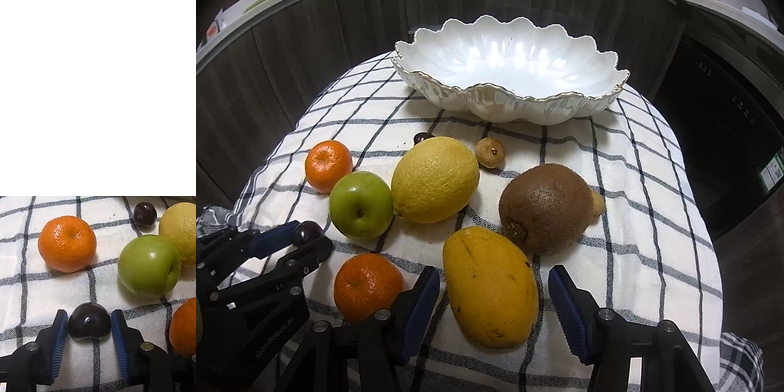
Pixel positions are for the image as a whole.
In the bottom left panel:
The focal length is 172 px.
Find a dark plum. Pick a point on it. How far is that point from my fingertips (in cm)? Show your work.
Where the fingertips would meet: at (88, 315), depth ≈ 13.1 cm
Dark plum: at (90, 323), depth ≈ 10.5 cm
Ahead = object depth - fingertip depth = 10.5 - 13.1 = -2.6 cm
Right of the fingertips ≈ 0.1 cm
Down from the fingertips ≈ -0.1 cm
Distance = √(ahead² + right² + down²) = √((-2.6)² + 0.1² + (-0.1)²) = 2.6 cm
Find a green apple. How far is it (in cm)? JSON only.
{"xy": [148, 265], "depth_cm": 10.4}
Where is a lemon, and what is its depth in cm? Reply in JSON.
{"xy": [188, 233], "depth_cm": 11.6}
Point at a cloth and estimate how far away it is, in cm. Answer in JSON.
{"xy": [2, 277], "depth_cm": 14.9}
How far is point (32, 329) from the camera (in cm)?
12.4
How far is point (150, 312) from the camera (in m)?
0.127
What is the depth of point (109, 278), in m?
0.144
